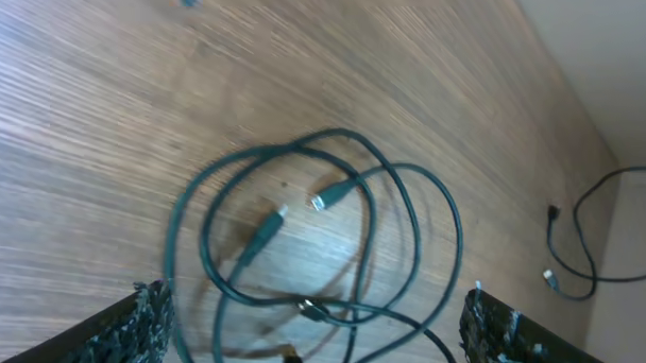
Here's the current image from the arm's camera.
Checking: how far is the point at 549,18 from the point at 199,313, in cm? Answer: About 55.8 cm
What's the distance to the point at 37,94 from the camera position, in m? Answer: About 0.176 m
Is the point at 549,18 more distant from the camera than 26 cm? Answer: Yes
